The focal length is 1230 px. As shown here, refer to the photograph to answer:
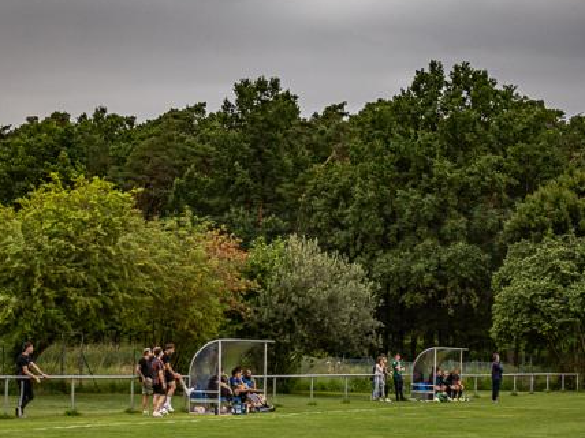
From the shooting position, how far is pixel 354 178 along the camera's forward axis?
78005mm

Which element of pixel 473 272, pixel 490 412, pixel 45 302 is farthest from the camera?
pixel 473 272

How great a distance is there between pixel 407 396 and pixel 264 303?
757 centimetres

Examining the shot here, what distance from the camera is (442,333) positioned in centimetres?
7981

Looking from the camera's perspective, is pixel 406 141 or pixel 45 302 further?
pixel 406 141

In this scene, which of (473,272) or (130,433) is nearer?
(130,433)

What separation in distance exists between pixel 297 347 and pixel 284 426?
23.4 m

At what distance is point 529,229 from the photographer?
66338 millimetres

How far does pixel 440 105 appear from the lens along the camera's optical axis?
78317 millimetres

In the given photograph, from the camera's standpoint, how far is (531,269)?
2442 inches

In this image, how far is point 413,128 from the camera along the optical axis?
78.7 m

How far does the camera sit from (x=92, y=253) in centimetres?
4485

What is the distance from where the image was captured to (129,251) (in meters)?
45.7

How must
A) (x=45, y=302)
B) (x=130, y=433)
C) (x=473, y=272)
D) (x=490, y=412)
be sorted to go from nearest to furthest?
(x=130, y=433) < (x=490, y=412) < (x=45, y=302) < (x=473, y=272)

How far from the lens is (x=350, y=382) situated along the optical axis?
2191 inches

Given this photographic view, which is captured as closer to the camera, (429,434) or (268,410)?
(429,434)

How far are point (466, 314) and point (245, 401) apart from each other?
43.3 metres

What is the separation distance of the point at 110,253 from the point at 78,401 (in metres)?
6.94

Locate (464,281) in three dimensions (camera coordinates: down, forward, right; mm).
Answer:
(3737, 73479, 10193)

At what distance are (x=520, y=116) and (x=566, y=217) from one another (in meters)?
12.6

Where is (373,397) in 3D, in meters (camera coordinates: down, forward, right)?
(6.63, 45.72, 3.01)

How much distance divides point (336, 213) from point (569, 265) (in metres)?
20.2

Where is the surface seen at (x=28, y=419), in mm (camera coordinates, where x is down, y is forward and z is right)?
(4866, 29644, -6403)
